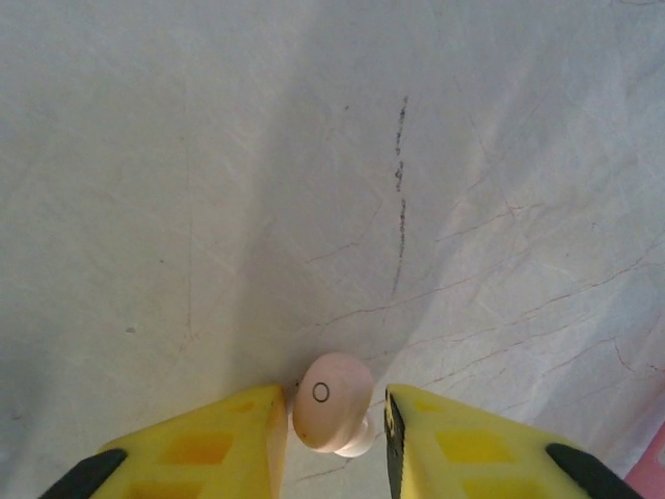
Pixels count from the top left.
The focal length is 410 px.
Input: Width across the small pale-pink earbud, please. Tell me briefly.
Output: Best guess: 16 millimetres.
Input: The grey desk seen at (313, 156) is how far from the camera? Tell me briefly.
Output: Estimated at 84 millimetres.
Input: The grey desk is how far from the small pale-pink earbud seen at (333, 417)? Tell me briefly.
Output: Estimated: 54 millimetres.
